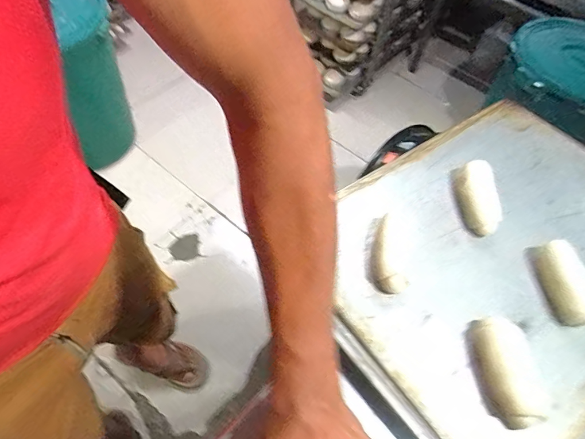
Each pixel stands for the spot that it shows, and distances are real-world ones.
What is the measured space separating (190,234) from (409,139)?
0.80m

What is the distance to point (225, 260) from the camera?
1.32m

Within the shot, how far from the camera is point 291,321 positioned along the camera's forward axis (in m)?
0.29

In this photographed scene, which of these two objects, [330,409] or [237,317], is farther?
[237,317]

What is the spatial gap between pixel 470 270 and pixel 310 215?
250 mm

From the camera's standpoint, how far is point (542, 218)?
0.48m

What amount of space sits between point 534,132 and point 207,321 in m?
0.98

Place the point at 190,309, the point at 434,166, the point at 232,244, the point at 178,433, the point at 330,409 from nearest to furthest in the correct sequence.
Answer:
the point at 330,409, the point at 434,166, the point at 178,433, the point at 190,309, the point at 232,244

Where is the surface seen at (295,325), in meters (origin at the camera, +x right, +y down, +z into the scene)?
(0.003, 0.078, 0.287)

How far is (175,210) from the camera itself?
1.40 meters

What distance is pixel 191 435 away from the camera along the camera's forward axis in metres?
1.03

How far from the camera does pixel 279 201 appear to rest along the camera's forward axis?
271mm

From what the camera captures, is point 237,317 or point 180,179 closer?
point 237,317

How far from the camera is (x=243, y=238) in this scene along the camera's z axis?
1.36 meters

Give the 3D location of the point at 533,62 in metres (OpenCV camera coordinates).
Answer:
(0.898, -0.583, 1.448)

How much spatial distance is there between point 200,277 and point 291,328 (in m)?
1.04

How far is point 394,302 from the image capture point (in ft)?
1.32

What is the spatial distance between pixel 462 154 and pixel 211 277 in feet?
3.13

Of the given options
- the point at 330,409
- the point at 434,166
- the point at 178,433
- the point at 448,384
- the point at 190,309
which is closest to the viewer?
the point at 330,409

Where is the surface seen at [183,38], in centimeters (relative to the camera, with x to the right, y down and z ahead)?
(-5.7, -9.6, 20.6)

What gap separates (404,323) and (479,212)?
163 mm

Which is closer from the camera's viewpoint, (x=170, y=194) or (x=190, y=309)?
(x=190, y=309)

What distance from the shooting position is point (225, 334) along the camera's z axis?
117.9 cm
